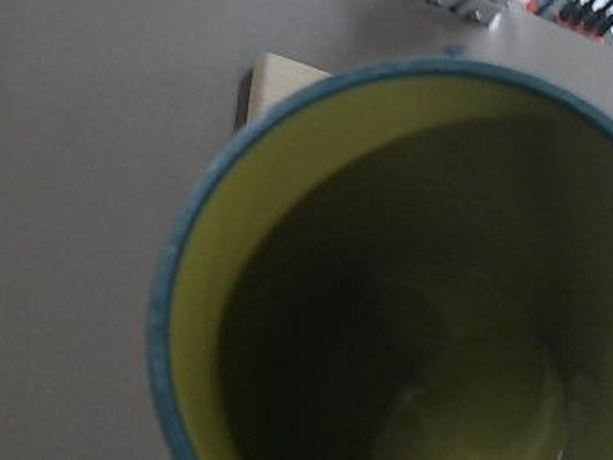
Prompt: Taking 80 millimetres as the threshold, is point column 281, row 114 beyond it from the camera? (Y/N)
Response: Y.

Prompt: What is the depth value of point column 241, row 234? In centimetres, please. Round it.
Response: Around 14 centimetres.

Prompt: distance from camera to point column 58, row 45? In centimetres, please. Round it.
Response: That's 42 centimetres.

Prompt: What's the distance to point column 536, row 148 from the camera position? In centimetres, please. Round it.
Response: Depth: 13 centimetres.

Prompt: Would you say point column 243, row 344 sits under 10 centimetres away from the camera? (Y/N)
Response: N.

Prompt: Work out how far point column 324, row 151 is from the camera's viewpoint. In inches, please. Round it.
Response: The camera is 5 inches from point column 324, row 151.

